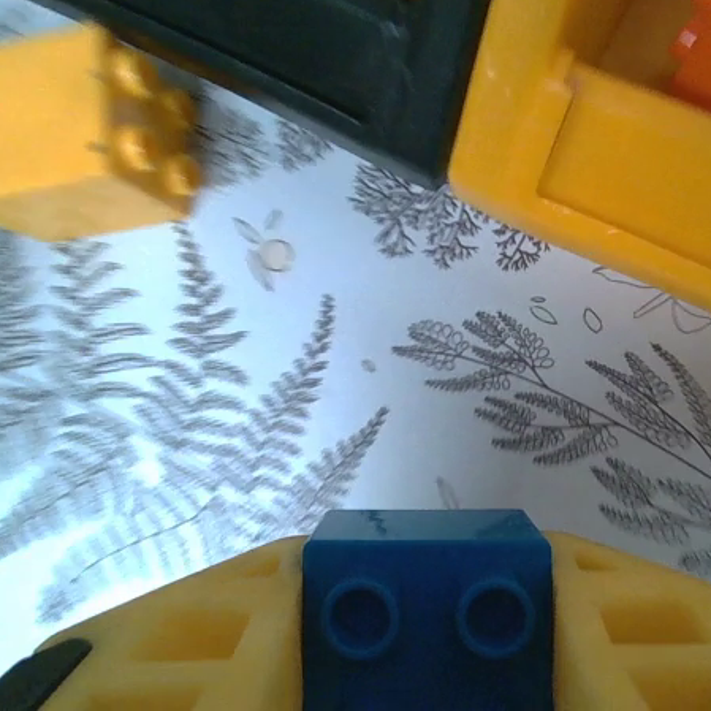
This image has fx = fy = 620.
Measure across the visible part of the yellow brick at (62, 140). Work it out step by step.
Physical span ≈ 4.4 cm
Edge pixels: (46, 36), (77, 236)
Span in the image = √((77 − 46)² + (236 − 36)²) = 202 px
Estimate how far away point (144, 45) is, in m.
0.123
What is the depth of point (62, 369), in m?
0.148
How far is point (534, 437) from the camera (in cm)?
13.1
